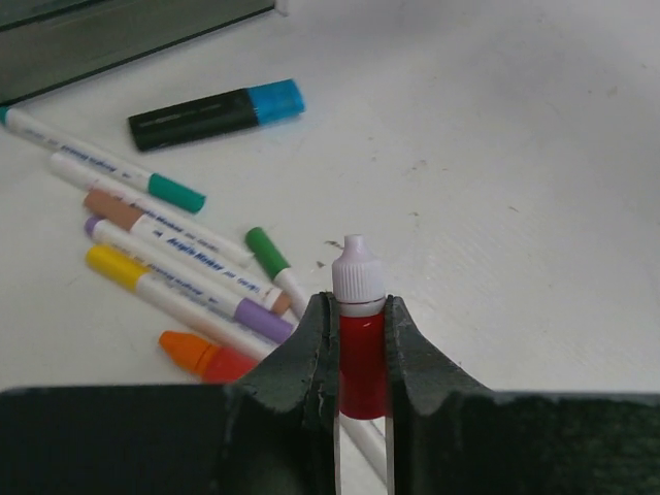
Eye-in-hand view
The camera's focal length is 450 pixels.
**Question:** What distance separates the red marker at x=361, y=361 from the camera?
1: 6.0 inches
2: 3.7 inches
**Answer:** 2

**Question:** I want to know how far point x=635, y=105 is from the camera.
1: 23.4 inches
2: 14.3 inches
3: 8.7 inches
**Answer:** 2

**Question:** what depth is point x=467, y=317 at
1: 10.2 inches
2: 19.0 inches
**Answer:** 1

